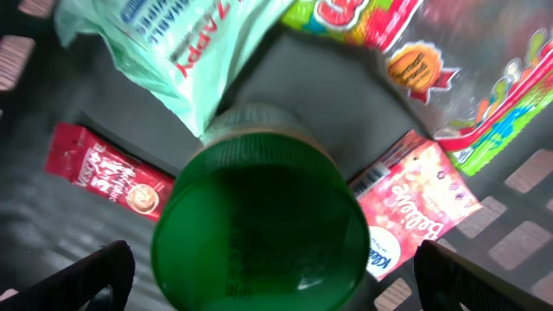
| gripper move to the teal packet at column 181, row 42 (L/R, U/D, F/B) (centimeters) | 4 left, 6 up, 5 forward |
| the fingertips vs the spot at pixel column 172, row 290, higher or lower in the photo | higher |
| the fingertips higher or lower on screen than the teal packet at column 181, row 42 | lower |
